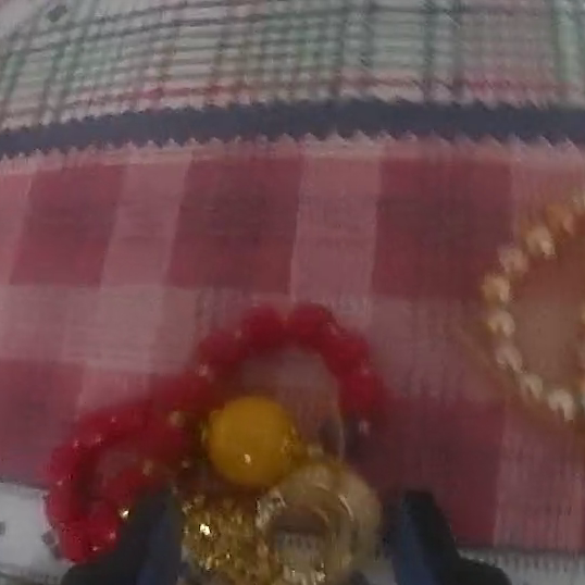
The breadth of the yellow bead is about 18 mm.
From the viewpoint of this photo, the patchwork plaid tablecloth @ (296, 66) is 159 mm away.
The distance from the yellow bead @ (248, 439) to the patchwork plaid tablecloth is 93 mm.
